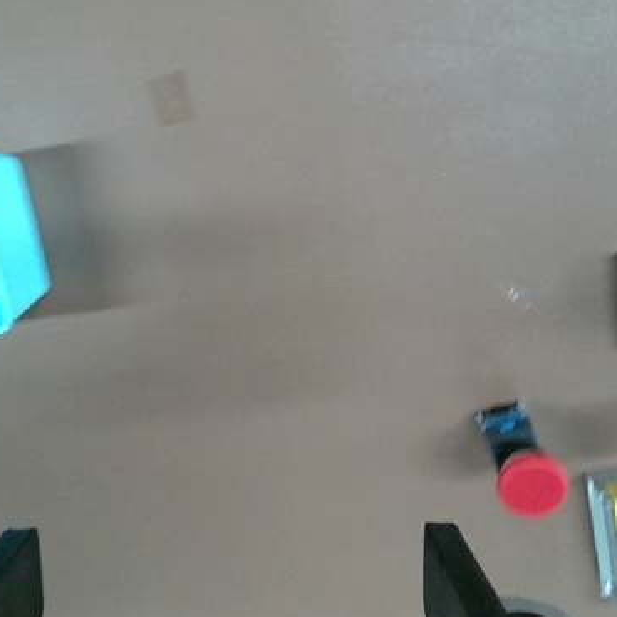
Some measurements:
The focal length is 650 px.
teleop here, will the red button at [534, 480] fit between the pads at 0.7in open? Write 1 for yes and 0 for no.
0

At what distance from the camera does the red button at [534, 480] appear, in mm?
356

